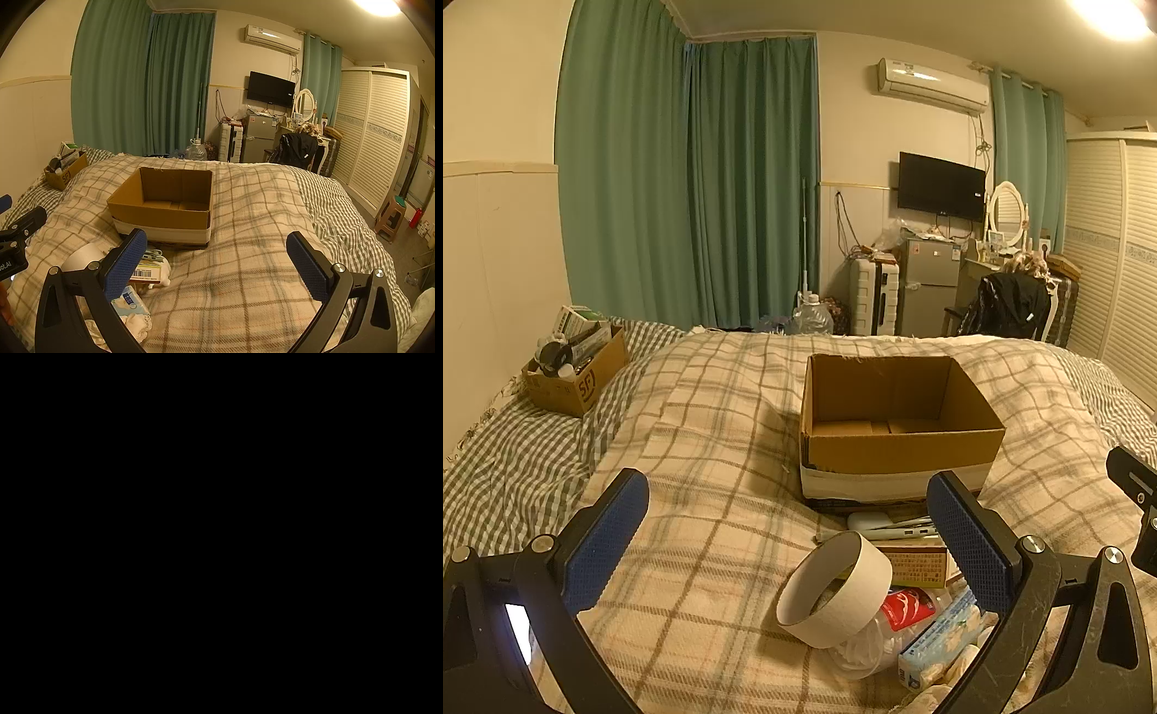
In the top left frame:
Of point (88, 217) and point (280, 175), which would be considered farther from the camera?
point (280, 175)

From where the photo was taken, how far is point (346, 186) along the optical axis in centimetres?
207.5

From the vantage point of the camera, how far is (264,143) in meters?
2.16

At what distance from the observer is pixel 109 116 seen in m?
1.26

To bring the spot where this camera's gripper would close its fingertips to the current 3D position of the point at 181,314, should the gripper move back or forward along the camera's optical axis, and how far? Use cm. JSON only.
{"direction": "forward", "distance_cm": 2.2}

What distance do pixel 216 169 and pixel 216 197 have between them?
0.16m

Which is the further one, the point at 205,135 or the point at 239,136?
the point at 205,135

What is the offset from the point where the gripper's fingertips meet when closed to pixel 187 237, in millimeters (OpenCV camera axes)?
(-62, 77, 197)

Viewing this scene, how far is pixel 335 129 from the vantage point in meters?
2.13

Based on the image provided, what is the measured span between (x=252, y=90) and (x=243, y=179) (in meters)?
2.10

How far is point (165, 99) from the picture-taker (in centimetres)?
220.3

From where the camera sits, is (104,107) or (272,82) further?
(272,82)

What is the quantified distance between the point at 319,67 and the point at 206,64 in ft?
6.13

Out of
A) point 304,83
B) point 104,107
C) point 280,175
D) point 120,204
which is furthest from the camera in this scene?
point 304,83

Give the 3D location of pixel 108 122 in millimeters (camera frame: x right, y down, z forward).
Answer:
(-1021, -559, 1261)

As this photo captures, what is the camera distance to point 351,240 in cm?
35.0

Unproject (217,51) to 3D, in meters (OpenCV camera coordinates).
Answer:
(0.012, -1.903, 1.901)

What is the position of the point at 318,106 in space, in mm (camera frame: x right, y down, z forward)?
(1707, -1266, 2220)

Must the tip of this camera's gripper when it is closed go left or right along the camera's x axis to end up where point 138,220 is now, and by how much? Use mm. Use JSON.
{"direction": "left", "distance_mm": 161}

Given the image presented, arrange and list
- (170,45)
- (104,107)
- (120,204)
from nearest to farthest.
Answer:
(120,204) → (104,107) → (170,45)

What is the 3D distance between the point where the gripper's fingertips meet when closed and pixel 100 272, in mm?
92

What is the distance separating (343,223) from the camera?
42.5 cm

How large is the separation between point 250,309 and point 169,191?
1.310 ft

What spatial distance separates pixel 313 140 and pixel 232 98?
1.37 m

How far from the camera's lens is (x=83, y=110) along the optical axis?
0.85 metres

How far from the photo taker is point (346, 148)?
209.4 centimetres

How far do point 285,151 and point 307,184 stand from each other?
3.475 feet
